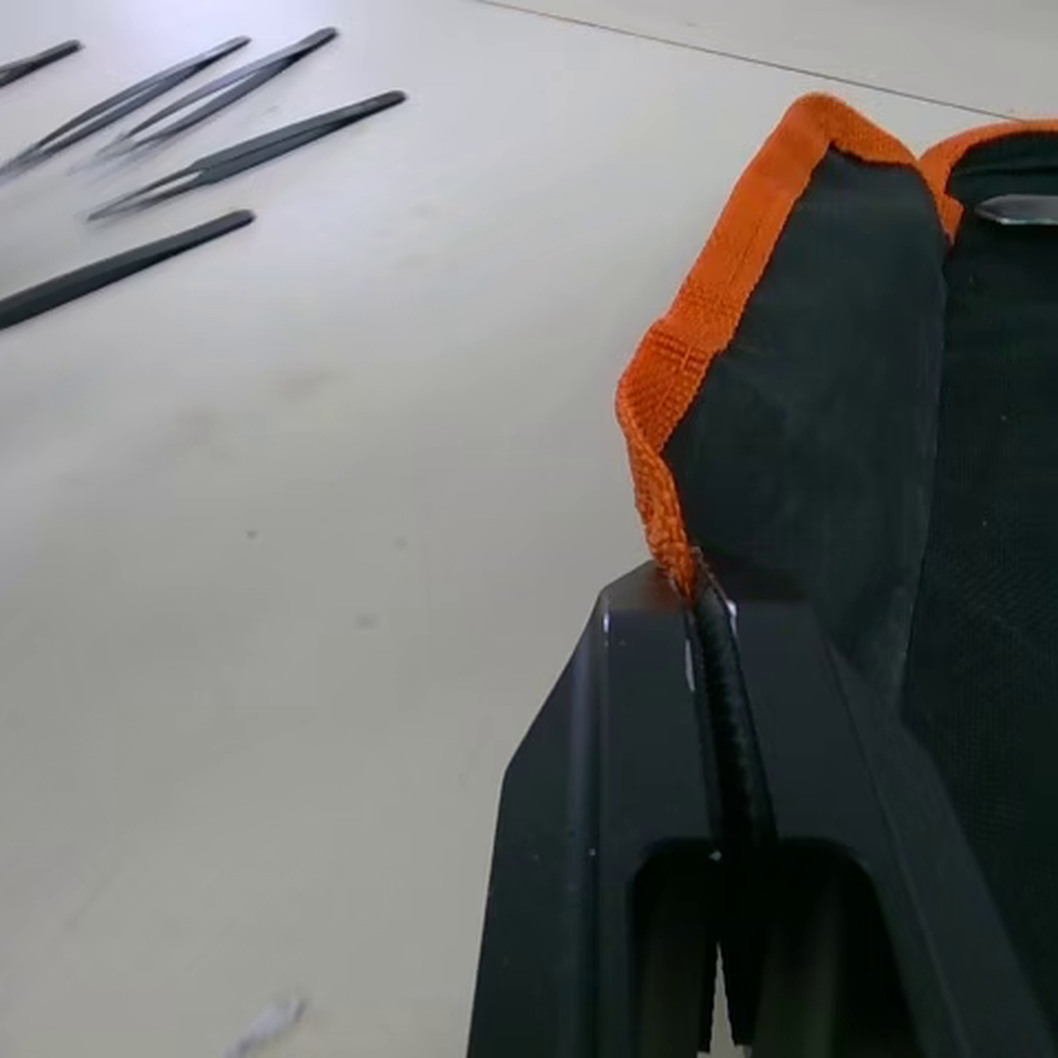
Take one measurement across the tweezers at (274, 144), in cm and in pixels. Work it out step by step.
Actual span ~ 10.6 cm
Opposite edges: (88, 216), (405, 95)
Apparent span = sqrt((405 - 88)**2 + (216 - 95)**2) = 339 px
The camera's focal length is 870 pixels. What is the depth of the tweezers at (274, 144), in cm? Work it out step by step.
Distance = focal length * actual span / apparent span = 870 * 10.6 / 339 = 27.2 cm
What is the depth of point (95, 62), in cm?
35.3
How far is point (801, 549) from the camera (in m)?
0.121
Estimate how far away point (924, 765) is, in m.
0.064
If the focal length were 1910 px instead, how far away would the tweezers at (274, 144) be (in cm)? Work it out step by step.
Distance = focal length * actual span / apparent span = 1910 * 10.6 / 339 = 59.7 cm
